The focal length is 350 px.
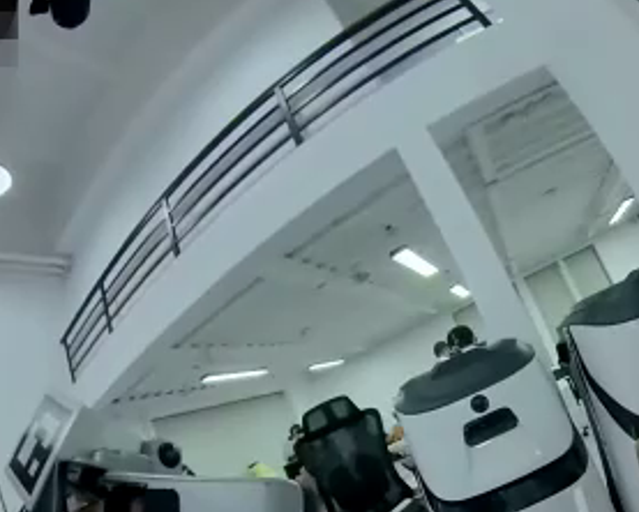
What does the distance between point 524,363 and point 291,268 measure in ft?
8.588

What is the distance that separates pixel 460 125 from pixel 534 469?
6.649 ft

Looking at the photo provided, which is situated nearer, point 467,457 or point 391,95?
point 467,457

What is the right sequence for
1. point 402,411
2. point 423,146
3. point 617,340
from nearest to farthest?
point 617,340 < point 402,411 < point 423,146

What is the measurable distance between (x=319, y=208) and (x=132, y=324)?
2295 mm

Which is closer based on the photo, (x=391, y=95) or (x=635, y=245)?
(x=391, y=95)

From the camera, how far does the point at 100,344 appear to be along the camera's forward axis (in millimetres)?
3956

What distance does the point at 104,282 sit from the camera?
4.136m

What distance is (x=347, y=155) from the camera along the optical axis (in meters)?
2.313

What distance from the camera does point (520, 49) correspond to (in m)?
1.838

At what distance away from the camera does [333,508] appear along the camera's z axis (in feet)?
5.027

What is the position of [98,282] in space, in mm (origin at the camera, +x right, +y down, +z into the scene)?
(-2731, 201, 4188)

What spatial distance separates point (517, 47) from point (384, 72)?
0.984 m

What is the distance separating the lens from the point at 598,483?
695 mm

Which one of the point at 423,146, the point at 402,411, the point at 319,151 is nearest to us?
the point at 402,411

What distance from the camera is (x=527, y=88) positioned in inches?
75.32

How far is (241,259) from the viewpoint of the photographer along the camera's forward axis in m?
2.689

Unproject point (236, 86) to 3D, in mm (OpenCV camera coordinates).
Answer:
(-833, -1648, 3470)

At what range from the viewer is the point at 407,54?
2499mm

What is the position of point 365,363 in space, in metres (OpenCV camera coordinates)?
(0.786, 1.896, 5.986)

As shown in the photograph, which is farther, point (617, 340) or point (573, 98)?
point (573, 98)

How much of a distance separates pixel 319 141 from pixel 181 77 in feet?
8.216

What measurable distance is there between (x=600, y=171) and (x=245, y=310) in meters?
4.622
